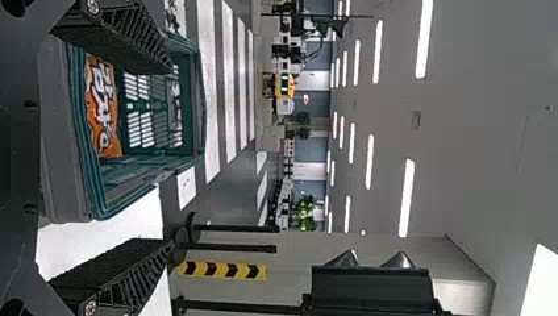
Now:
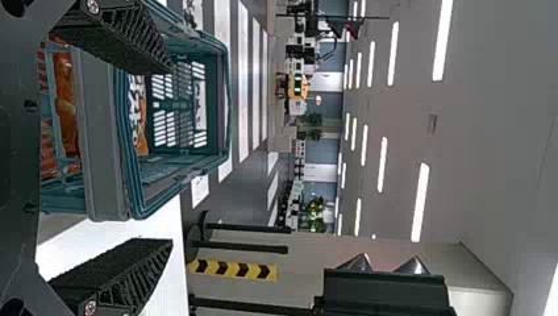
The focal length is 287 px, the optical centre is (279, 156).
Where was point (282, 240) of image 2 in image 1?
[270, 239]
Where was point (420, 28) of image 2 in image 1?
[403, 26]
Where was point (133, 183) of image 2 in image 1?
[94, 184]
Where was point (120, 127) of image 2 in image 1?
[77, 127]
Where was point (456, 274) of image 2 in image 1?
[440, 267]
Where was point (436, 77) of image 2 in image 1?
[419, 74]
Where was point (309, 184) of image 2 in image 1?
[299, 183]
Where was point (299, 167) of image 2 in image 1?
[288, 166]
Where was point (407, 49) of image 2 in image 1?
[391, 47]
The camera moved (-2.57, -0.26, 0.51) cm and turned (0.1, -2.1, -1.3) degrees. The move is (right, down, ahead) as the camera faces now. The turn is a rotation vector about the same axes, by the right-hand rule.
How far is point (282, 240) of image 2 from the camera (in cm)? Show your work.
Match in image 1: (270, 239)
Lens distortion: small
Corrected for the turn = (270, 239) rotated by (-0.1, 2.1, 1.3) degrees = (279, 239)
Parallax in x = 279 - 282 = -3 px, too small to triangulate
Depth ≈ 307.9 cm
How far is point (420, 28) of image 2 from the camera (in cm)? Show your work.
Match in image 1: (403, 26)
Lens distortion: small
Corrected for the turn = (403, 26) rotated by (-0.1, 2.1, 1.3) degrees = (419, 27)
Parallax in x = 419 - 420 = -1 px, too small to triangulate
Depth ≈ 454.6 cm
